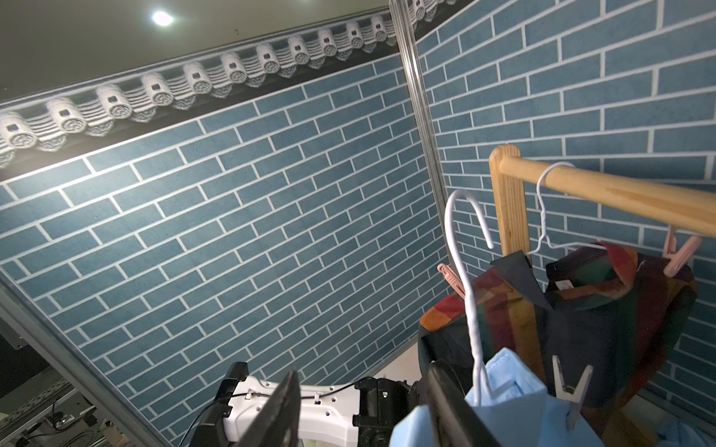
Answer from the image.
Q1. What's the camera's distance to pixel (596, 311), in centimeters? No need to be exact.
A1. 35

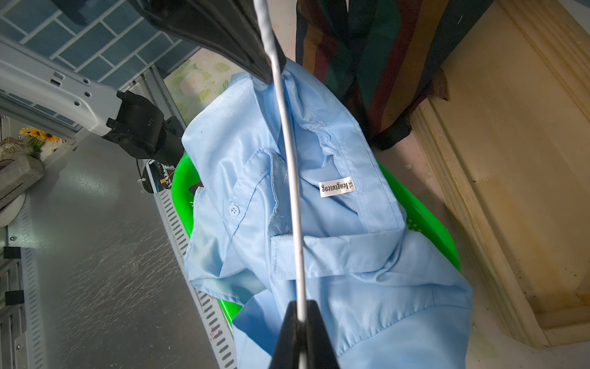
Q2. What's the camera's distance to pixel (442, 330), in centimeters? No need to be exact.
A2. 18

